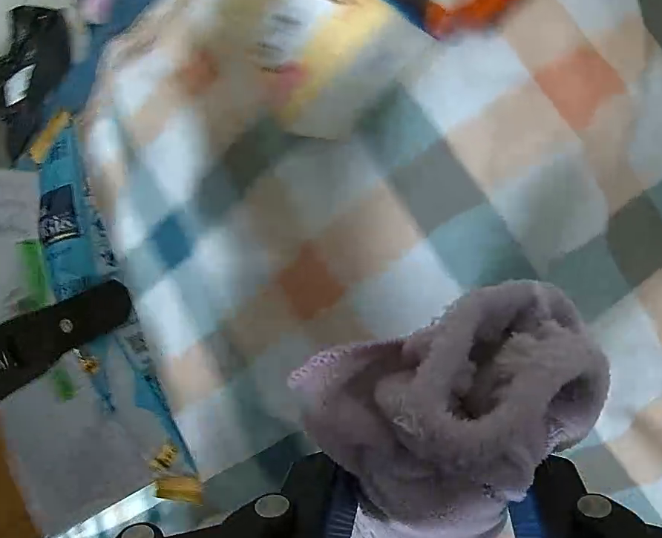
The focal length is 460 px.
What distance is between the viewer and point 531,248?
0.492 ft

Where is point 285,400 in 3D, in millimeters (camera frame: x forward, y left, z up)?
(207, 23, -60)

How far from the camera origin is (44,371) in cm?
20.0

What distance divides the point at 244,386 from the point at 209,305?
0.044m

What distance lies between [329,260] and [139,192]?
13.9cm

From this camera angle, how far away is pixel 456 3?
144mm

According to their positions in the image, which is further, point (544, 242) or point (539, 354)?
point (544, 242)

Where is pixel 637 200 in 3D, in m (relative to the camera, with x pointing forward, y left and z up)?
(0.131, -0.103, 0.026)

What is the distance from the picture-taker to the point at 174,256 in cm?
24.3

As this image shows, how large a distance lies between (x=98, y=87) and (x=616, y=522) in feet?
1.210

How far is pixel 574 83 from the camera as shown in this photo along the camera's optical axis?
137 millimetres

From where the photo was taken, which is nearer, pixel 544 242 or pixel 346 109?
pixel 544 242

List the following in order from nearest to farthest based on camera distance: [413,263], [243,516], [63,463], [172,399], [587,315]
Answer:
[243,516] < [587,315] < [413,263] < [63,463] < [172,399]

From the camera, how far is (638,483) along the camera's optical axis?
0.433ft

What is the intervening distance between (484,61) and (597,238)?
78 millimetres

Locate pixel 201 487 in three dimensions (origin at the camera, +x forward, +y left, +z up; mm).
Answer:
(240, 81, -123)

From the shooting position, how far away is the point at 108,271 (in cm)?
26.5

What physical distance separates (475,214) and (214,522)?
22.3cm

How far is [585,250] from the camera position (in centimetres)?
14.1

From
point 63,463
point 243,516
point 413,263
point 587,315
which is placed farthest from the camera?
point 63,463

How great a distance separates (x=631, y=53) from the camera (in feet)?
0.414

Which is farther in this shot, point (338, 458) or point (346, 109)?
point (346, 109)

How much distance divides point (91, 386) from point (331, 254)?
0.158 meters
